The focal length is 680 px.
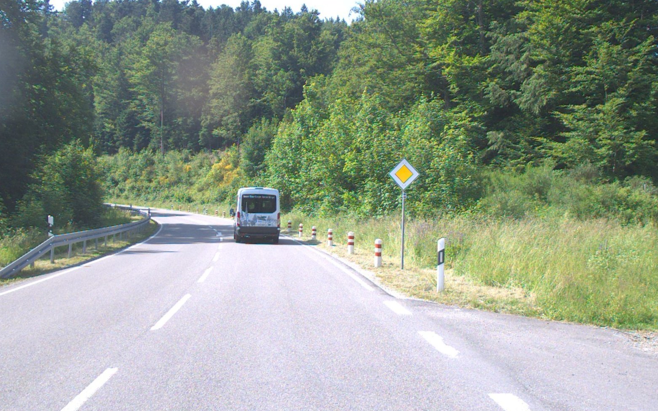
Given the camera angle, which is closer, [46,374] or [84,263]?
[46,374]

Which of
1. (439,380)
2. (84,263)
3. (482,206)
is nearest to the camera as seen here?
(439,380)

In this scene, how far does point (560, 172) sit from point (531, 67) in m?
6.11

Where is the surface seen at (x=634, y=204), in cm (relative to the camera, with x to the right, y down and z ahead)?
(1133, -5, 2540)

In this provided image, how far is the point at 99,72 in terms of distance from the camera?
57.1 meters

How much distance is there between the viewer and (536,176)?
28.7 meters

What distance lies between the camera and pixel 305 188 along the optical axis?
50406 mm

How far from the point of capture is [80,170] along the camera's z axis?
57.1 meters

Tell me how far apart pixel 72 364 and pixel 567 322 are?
719 cm

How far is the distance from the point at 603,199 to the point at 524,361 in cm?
1995

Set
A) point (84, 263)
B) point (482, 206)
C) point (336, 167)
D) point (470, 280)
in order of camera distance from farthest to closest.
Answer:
point (336, 167) → point (482, 206) → point (84, 263) → point (470, 280)

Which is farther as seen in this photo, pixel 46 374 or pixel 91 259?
pixel 91 259

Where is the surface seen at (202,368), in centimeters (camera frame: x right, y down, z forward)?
(-126, 155, 671)

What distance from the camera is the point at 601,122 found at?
106ft

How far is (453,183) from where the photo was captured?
28290 mm

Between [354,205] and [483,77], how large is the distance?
12.5 m

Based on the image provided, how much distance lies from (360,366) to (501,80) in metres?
42.9

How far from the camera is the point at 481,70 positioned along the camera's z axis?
44.5 m

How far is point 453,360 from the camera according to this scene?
697 centimetres

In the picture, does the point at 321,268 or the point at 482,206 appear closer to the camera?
the point at 321,268

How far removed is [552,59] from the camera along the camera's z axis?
133 feet

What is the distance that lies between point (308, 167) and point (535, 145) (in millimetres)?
17780

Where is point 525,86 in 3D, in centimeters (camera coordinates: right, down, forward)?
(1115, -643, 3879)
